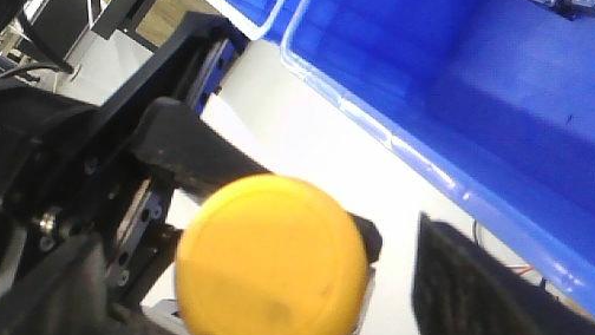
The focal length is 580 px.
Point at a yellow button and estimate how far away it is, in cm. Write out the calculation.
Location: (270, 260)
Opposite edges: (176, 276), (366, 276)
Apparent span = 366 − 176 = 190 px
Actual span ≈ 3.6 cm
Distance = focal length × actual span ÷ apparent span = 580 × 3.6 ÷ 190 = 11.0 cm
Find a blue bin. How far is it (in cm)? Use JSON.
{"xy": [499, 96], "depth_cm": 49.5}
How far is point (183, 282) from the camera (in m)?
0.113
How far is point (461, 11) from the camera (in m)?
0.552
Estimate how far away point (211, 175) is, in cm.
16.6
